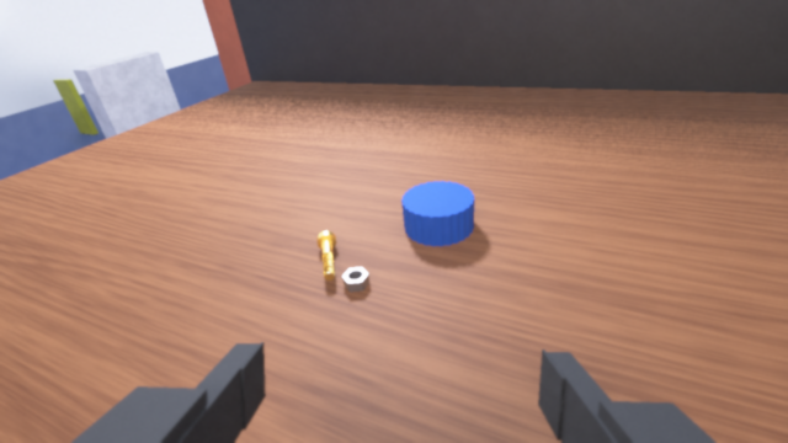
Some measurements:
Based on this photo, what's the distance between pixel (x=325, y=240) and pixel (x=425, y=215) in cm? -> 8
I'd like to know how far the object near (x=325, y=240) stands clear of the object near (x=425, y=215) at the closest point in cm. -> 6
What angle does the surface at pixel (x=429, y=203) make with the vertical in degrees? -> 90
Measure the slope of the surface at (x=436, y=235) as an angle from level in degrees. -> 90
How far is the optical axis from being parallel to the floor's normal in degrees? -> 58
